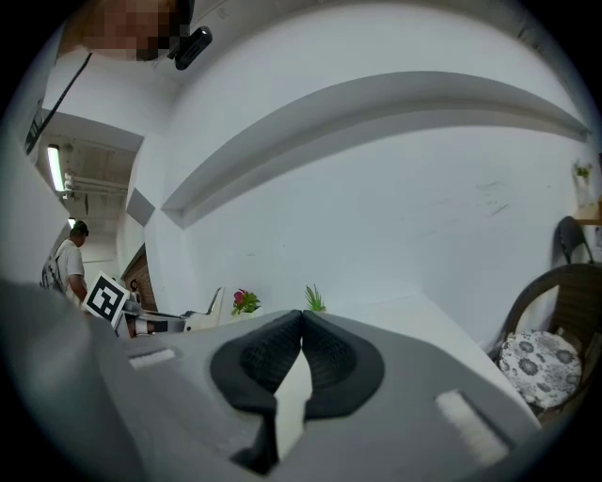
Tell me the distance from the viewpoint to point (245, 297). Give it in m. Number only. 0.510
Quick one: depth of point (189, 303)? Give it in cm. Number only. 76.1
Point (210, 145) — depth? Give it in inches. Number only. 19.4
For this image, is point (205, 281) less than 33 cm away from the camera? no
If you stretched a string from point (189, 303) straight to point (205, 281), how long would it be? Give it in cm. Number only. 24.1
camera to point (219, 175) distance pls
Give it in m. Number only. 0.654
